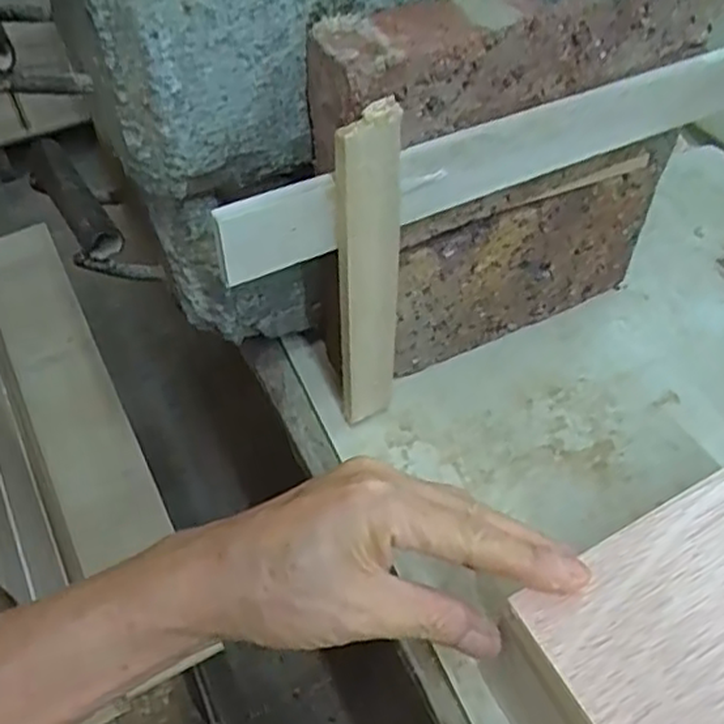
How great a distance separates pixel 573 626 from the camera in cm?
26.4

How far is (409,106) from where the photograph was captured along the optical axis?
0.982 feet

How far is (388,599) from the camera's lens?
0.271 m

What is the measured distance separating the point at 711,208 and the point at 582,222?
17.2 cm

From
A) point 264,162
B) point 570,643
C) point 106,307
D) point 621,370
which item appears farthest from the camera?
point 106,307

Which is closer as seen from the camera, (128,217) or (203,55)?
(203,55)

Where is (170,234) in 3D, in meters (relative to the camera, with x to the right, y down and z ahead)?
(-0.102, -0.068, 0.390)

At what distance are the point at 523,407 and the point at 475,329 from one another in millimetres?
56

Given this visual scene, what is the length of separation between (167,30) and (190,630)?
22.5 centimetres

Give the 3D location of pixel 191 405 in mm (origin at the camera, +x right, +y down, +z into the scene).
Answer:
(-292, 75, 1252)

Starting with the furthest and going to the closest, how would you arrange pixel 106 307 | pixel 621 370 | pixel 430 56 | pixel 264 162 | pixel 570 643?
1. pixel 106 307
2. pixel 621 370
3. pixel 264 162
4. pixel 430 56
5. pixel 570 643

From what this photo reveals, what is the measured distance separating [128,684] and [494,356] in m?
0.282

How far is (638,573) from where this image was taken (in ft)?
0.904

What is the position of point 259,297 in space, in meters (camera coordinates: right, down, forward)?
(-0.057, -0.036, 0.405)

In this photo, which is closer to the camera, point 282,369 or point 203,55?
point 203,55

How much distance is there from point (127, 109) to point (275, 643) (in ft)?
0.714

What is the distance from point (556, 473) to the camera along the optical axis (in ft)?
1.333

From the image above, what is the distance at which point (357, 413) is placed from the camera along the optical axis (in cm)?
41.9

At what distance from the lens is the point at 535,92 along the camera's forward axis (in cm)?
32.9

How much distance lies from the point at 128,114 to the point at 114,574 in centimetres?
18.7

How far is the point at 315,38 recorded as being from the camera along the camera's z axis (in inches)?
11.54

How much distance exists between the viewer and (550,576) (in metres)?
0.265
